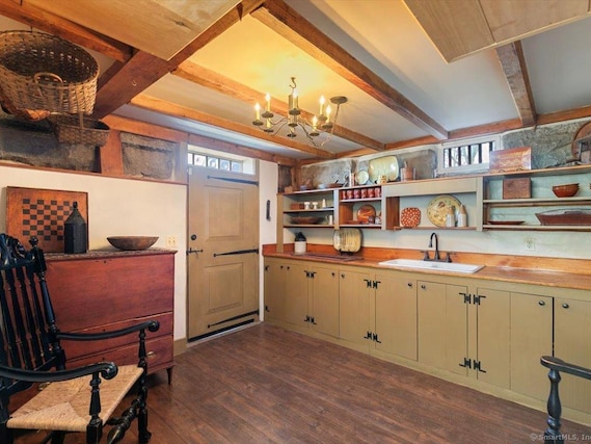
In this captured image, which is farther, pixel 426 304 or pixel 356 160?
pixel 356 160

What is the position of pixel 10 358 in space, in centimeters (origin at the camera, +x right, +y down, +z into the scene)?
(-155, 74, 160)

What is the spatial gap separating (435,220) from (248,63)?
8.44 ft

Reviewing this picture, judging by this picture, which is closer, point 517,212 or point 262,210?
point 517,212

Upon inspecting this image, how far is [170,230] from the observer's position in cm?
323

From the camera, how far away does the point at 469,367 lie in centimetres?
256

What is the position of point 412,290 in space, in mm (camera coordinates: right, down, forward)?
(1117, 654, 2882)

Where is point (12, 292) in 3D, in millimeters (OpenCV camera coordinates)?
(-1606, 401, 1680)

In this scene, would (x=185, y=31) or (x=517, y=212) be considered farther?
(x=517, y=212)

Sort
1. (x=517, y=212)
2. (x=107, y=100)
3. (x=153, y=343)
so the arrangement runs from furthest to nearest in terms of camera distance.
(x=517, y=212) → (x=153, y=343) → (x=107, y=100)

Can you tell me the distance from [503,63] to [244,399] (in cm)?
283

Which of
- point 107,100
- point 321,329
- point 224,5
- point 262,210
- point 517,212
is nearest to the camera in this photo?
point 224,5

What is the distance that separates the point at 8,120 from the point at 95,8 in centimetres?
184

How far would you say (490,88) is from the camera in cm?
226

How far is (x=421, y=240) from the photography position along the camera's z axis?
3.52m

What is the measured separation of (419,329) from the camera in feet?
9.33

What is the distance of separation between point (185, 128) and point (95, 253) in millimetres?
1574

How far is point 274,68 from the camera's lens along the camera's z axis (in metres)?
1.94

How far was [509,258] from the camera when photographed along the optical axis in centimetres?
295

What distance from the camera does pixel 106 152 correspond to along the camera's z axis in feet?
8.99

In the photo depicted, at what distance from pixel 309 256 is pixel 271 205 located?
0.97 m

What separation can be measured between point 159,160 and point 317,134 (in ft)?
5.88

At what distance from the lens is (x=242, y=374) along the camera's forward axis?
2.72 m
